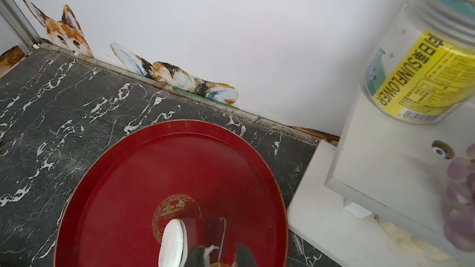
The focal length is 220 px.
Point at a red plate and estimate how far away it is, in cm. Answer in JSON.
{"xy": [121, 206], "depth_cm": 32.9}
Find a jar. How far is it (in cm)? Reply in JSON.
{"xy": [450, 48], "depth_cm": 15.1}
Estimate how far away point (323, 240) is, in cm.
28.9
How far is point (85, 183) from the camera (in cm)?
32.9
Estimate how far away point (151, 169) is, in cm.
36.0
